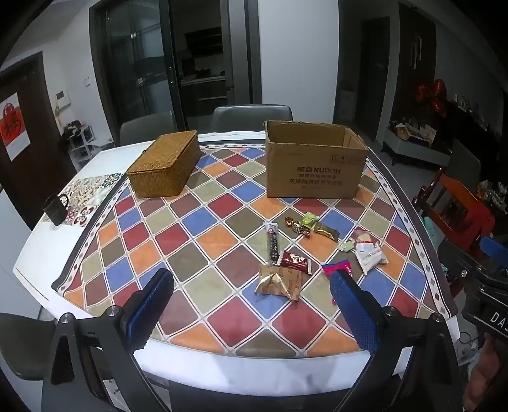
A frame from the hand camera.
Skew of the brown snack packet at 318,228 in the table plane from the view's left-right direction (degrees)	31 deg
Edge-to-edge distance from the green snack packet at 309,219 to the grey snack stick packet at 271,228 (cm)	5.1 centimetres
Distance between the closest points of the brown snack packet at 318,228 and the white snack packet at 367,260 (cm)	5.1 centimetres
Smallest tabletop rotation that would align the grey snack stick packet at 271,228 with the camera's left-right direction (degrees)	88 deg
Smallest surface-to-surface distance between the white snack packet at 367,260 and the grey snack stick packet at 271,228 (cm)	15.3 centimetres
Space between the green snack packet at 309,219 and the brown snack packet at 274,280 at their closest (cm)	11.2 centimetres
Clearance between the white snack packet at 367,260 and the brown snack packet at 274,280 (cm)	11.7 centimetres
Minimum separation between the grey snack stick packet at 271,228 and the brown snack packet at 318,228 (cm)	7.7 centimetres
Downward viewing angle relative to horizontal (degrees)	43 deg
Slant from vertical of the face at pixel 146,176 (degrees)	3 deg
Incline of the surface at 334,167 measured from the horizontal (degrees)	88 deg
